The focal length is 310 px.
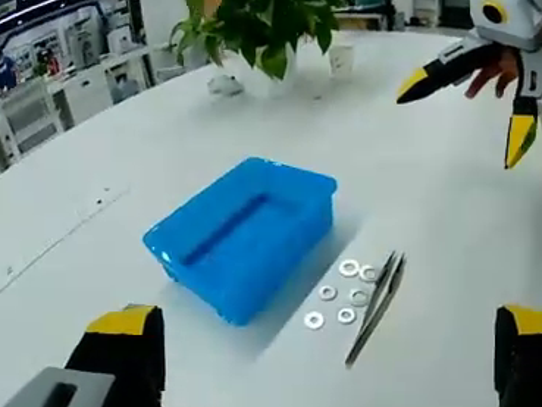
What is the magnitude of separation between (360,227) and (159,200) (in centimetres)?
27.8

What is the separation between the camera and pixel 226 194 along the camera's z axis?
349 mm

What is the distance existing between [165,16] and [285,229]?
4346 millimetres

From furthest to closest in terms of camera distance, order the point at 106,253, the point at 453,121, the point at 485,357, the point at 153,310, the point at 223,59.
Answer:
the point at 223,59
the point at 453,121
the point at 106,253
the point at 485,357
the point at 153,310

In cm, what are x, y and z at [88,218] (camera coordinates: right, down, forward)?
(-28.2, 2.9, 41.8)

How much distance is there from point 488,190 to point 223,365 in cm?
35.2

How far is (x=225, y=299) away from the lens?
219 mm

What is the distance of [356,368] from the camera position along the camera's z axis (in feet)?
0.658

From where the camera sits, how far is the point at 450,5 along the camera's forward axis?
4.252 metres

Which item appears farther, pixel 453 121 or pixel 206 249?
pixel 453 121

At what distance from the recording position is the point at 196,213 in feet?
1.055

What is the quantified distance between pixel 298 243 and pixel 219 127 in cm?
39.4

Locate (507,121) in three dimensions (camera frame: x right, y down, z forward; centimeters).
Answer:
(44.6, -15.0, 44.9)

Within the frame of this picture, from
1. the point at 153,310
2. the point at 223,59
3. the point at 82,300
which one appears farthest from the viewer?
the point at 223,59

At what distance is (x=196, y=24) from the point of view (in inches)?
22.51

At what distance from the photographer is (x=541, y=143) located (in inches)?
14.57

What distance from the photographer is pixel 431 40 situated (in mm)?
1148

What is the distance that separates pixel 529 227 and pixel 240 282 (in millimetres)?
305

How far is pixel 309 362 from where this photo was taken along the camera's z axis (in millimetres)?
214

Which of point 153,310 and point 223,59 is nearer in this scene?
point 153,310

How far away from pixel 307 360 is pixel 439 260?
0.505 feet

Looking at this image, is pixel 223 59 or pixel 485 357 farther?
pixel 223 59

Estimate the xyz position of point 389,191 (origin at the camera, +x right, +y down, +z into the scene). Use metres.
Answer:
(0.143, -0.013, 0.355)
